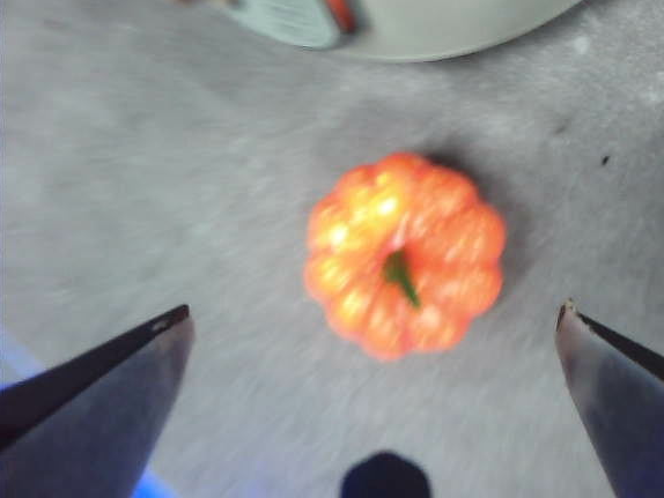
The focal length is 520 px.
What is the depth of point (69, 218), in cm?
28.1
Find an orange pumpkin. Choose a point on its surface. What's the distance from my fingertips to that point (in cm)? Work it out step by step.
Where the fingertips would meet: pixel (376, 319), depth ≈ 13.4 cm
Orange pumpkin: pixel (403, 269), depth ≈ 20.1 cm
Ahead = object depth - fingertip depth = 20.1 - 13.4 = 6.7 cm
Right of the fingertips ≈ 1.0 cm
Down from the fingertips ≈ -0.6 cm
Straight-line distance = √(ahead² + right² + down²) = √(6.7² + 1.0² + (-0.6)²) = 6.8 cm
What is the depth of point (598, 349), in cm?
11.2
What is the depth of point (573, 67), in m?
0.247
